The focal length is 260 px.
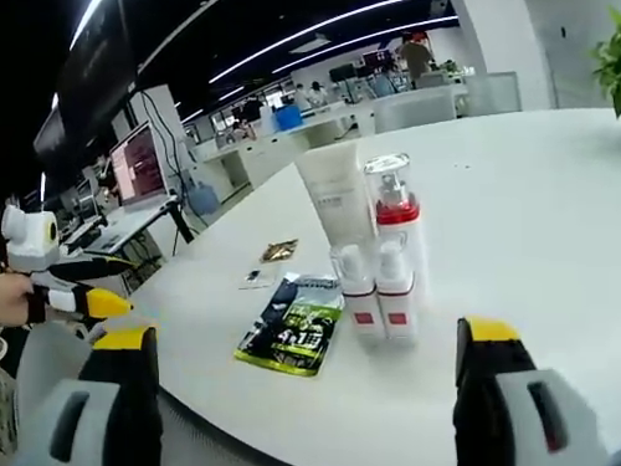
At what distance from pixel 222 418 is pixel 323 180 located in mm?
258

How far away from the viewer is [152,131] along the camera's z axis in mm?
579

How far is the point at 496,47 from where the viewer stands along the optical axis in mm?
1453

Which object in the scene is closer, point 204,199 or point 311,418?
point 311,418

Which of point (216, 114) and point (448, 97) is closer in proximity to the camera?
point (448, 97)

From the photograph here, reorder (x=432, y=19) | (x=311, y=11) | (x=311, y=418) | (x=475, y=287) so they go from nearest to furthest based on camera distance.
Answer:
(x=311, y=418) → (x=475, y=287) → (x=311, y=11) → (x=432, y=19)

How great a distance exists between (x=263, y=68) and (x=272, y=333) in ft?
19.20

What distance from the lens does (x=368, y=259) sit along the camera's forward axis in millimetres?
196

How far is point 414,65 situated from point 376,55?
4.230ft

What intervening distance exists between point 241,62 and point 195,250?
508.1 centimetres

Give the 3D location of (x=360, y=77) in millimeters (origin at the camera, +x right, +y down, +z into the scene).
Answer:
(997, -2990, 4349)

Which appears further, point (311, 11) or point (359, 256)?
point (311, 11)

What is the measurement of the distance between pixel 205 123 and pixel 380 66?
3.78 m

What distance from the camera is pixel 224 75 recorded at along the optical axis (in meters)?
4.47

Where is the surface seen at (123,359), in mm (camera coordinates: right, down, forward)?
(-66, 48, 68)

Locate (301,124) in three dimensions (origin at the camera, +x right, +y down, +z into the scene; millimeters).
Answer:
(-103, -1206, 2743)

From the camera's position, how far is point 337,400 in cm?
20.1

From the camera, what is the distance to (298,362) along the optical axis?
0.25 m

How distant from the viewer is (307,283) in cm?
36.3

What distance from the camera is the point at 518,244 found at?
26.3 centimetres

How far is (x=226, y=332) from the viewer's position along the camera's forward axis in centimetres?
32.9

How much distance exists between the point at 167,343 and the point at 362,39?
5.95 m

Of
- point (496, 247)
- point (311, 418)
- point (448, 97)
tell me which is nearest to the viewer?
point (311, 418)
